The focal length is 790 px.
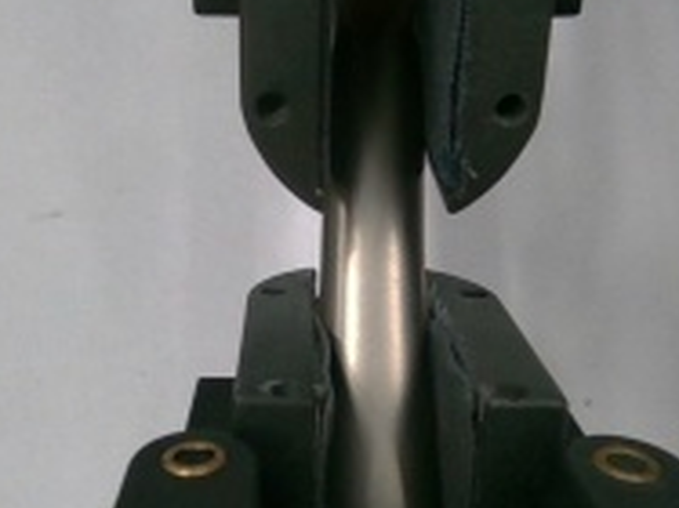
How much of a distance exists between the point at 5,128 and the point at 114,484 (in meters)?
0.077

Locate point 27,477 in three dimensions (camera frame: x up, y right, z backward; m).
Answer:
(-0.040, -0.056, -0.137)

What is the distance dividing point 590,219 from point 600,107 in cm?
2.5

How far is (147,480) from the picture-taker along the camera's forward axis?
0.216ft

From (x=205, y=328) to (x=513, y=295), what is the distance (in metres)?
0.058

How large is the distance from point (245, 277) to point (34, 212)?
0.045 m

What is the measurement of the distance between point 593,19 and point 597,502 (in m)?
0.131

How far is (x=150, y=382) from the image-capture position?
0.143 metres

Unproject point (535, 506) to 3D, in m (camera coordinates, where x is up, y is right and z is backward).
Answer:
(-0.023, 0.018, -0.073)

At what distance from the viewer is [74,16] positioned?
17.0 centimetres

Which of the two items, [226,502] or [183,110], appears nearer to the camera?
[226,502]

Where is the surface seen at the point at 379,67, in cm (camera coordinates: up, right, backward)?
(2.0, 0.4, -8.7)

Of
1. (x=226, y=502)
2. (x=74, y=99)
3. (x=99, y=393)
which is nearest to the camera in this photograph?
(x=226, y=502)

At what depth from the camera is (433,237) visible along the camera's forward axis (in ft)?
0.505

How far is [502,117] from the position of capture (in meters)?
0.084

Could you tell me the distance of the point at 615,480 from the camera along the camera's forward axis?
0.223 ft

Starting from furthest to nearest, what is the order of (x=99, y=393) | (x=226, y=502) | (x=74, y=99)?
(x=74, y=99) → (x=99, y=393) → (x=226, y=502)

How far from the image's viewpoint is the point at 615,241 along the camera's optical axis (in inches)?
6.05

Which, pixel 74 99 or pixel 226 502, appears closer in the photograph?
pixel 226 502

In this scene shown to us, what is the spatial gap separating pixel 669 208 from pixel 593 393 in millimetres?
40

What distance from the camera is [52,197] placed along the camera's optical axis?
0.155 metres

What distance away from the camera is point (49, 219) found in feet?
0.505
